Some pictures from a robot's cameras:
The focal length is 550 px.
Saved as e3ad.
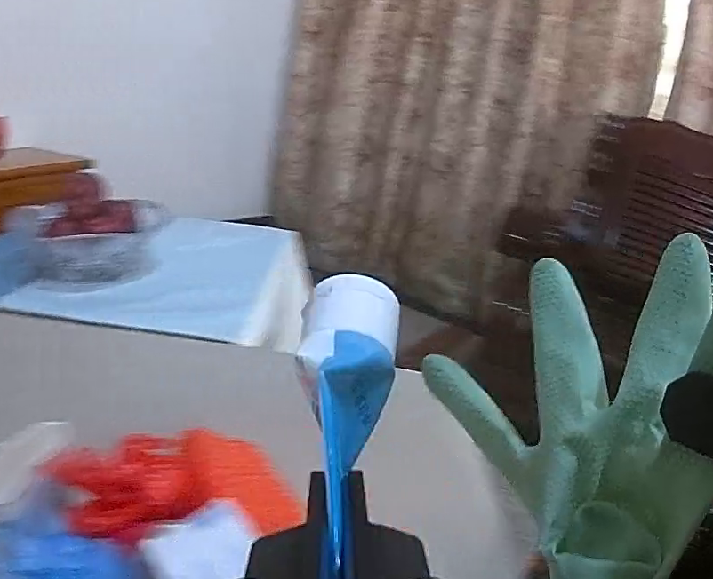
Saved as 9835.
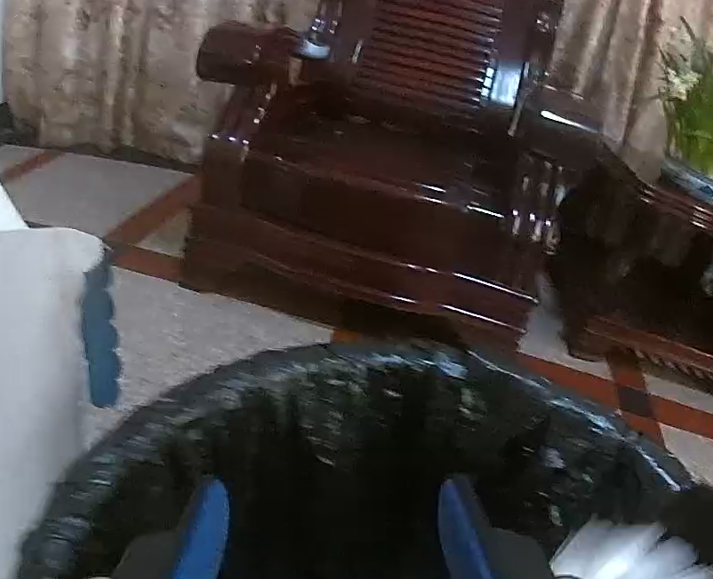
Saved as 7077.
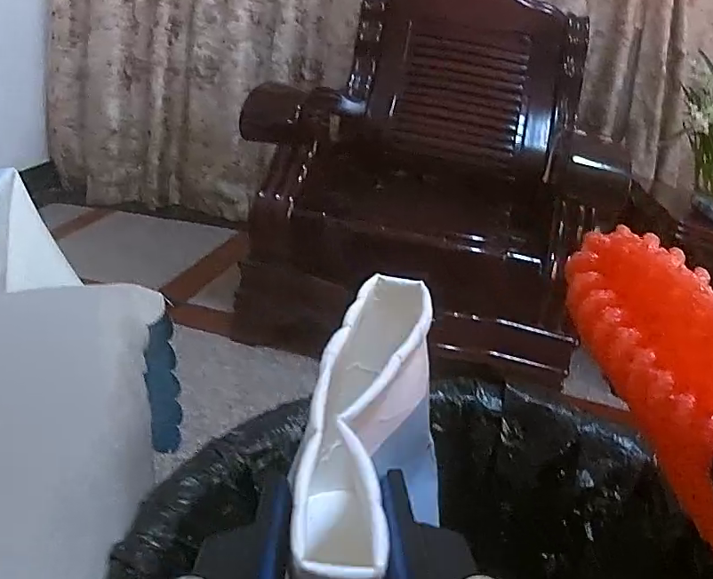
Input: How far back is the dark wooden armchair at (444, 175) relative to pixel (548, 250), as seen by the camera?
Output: 0.55m
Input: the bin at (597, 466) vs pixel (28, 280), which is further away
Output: Pixel (28, 280)
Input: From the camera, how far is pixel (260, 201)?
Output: 1.24m
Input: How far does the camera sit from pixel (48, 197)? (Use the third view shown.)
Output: 2.28m
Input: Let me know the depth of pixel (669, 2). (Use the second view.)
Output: 1.40m
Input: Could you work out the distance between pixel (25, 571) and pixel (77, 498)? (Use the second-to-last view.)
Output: 0.04m
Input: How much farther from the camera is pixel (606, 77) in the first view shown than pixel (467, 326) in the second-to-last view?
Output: 0.63m
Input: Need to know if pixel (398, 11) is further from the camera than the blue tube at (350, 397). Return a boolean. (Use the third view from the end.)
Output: True
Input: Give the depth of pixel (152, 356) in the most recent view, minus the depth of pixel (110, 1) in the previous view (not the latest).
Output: -1.27m
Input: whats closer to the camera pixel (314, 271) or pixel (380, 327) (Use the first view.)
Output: Pixel (380, 327)
